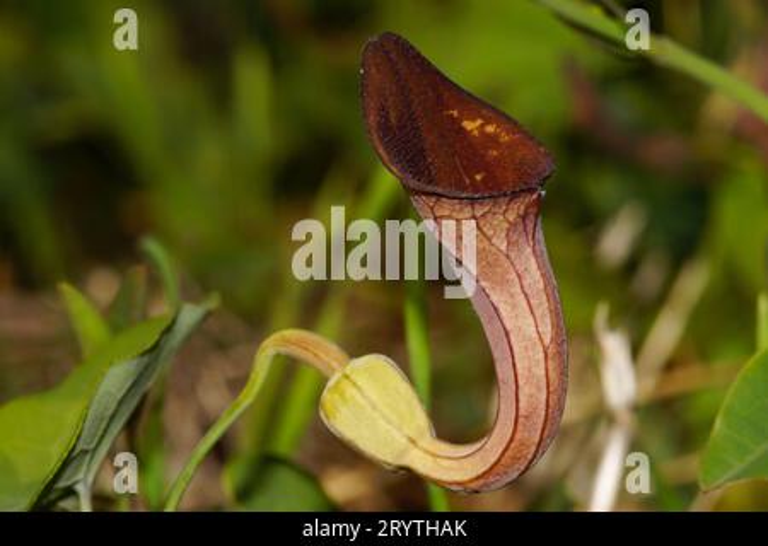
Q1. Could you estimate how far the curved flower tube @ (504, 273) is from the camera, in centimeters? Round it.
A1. 17 centimeters.

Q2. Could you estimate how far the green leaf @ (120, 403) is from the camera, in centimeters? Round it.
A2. 18 centimeters.

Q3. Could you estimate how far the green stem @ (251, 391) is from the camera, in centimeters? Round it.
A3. 18 centimeters.

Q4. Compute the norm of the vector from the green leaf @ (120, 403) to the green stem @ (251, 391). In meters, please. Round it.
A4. 0.01 meters.

